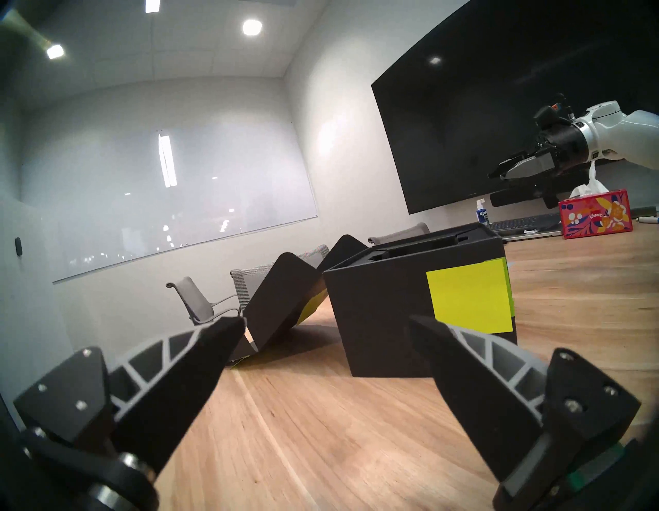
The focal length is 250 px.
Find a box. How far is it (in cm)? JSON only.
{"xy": [447, 275], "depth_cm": 24.6}
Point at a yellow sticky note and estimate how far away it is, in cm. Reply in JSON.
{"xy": [470, 295], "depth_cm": 23.9}
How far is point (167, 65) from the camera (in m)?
2.074
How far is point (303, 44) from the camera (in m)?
2.341
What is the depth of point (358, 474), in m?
0.187
